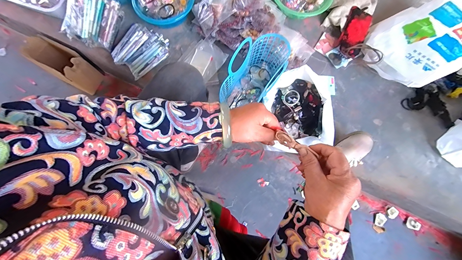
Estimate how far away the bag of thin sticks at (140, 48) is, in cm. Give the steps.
Opposite edges: (167, 38), (135, 80)
Actual size ≈ 19.1 cm
Apparent size = √((167 - 135)² + (80 - 38)²) = 53 px
Focal length ≈ 200 px
Distance from the camera = focal length × actual size / apparent size = 200 × 19.1 / 53 = 72.1 cm
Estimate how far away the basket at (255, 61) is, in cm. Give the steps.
Opposite edges: (284, 36), (230, 107)
Actual size ≈ 27.5 cm
Apparent size = √((284 - 230)² + (107 - 36)²) = 89 px
Distance from the camera = focal length × actual size / apparent size = 200 × 27.5 / 89 = 61.8 cm
